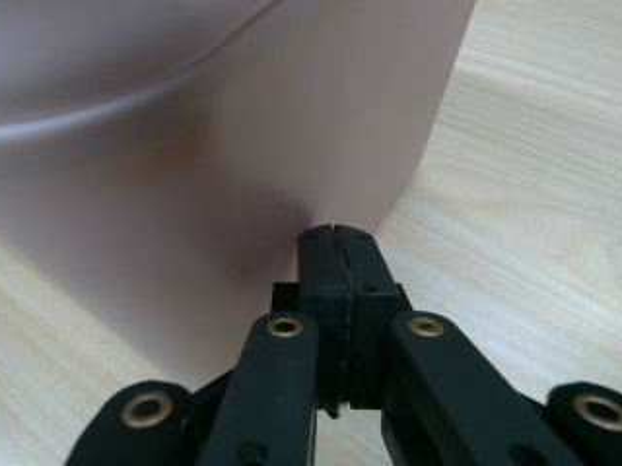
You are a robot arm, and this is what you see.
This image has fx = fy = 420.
<question>I'm trying to figure out if point (389, 288) or point (535, 28) is closer to the camera. Which?</question>
<answer>point (389, 288)</answer>
<question>I'm trying to figure out if point (24, 412) or point (457, 72) is closer to the camera. Which?</question>
<answer>point (24, 412)</answer>
<question>I'm trying to figure out if point (510, 123) or point (444, 232) is closer to the camera. Which?</question>
<answer>point (444, 232)</answer>
